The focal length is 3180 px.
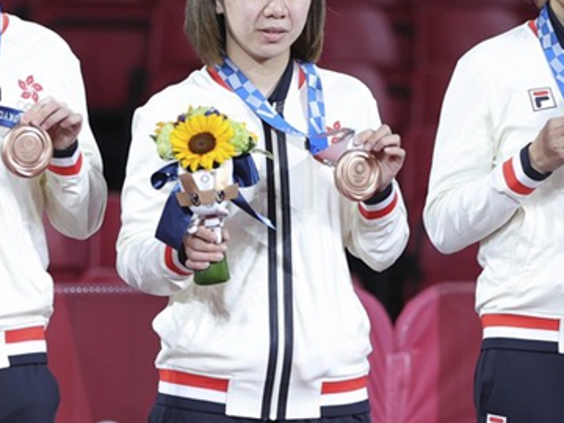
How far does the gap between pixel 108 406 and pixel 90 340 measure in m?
0.19

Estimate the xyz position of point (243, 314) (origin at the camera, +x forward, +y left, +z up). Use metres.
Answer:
(6.24, 0.08, -0.20)

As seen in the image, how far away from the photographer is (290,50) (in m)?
6.70

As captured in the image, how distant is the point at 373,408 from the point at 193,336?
7.94 feet

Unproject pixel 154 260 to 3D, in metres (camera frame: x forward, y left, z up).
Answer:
(6.19, 0.25, -0.10)

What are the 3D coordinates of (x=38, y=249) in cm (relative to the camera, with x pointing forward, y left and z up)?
(640, 49, -8)

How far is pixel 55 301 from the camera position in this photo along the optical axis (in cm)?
850

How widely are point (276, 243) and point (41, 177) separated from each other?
20.2 inches

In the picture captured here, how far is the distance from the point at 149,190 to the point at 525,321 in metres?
0.89

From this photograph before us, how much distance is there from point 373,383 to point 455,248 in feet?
6.11

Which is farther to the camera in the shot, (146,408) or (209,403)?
(146,408)

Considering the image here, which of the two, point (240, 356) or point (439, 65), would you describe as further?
point (439, 65)

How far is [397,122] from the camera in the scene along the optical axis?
14.3 meters

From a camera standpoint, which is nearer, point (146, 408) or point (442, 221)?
point (442, 221)

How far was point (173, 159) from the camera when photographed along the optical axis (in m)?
5.96

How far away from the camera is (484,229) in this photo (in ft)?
22.0

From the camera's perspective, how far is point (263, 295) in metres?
6.24

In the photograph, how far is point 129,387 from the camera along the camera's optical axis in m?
8.61

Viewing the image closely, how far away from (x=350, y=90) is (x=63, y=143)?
77 cm

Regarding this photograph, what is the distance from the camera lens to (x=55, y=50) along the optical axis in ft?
21.6

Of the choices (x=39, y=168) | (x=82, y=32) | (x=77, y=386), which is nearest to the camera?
(x=39, y=168)

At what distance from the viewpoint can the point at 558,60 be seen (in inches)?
273

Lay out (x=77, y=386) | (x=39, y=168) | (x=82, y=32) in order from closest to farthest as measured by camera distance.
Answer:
(x=39, y=168) < (x=77, y=386) < (x=82, y=32)
